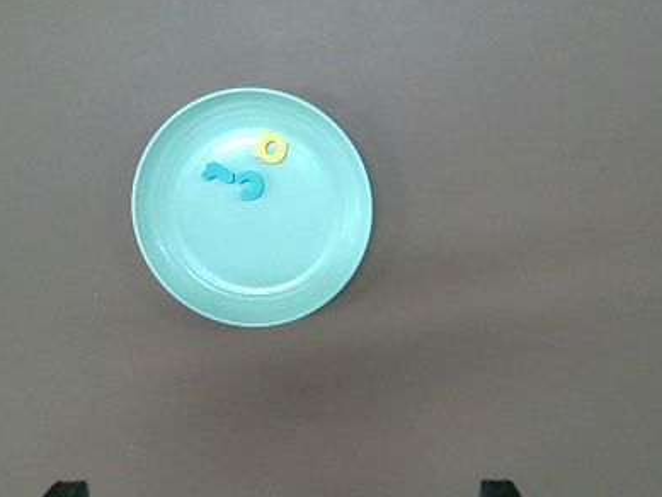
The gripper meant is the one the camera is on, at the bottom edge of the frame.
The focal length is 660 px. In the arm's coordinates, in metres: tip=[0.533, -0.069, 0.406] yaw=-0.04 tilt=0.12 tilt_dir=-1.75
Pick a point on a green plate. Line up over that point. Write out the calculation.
Green plate: at (196, 264)
Spot straight below the gripper: (324, 222)
Offset right in the image ≈ -0.111 m
Offset up in the image ≈ -0.035 m
Image right, in the arm's axes = (cos(yaw), sin(yaw)) = (cos(-0.04), sin(-0.04)) = (0.999, -0.040)
Image up, in the arm's axes = (-sin(yaw), cos(yaw)) = (0.040, 0.999)
Move = offset right * image right + offset up * image up = -0.111 * (0.999, -0.040) + (-0.035) * (0.040, 0.999) = (-0.112, -0.031) m
Target = tip + move = (0.533, -0.069) + (-0.112, -0.031) = (0.421, -0.100) m
Distance to move = sqrt((-0.112)^2 + (-0.031)^2) = 0.116 m
Lined up to begin with (within 0.02 m)? 0.116 >= 0.02, so no
